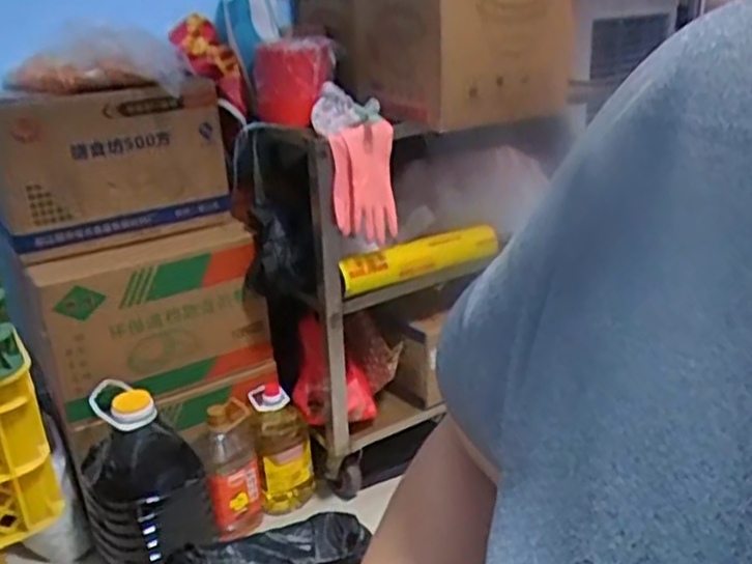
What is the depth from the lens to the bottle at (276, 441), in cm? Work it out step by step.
Edge pixels: (273, 382), (292, 511)
Real size parallel to the image plane ~ 32.8 cm
Size in the image = sqrt((292 - 273)**2 + (511 - 382)**2) = 130 px
Focal length ~ 760 px
Distance from the camera = focal length * real size / size in the image = 760 * 32.8 / 130 = 191.8 cm
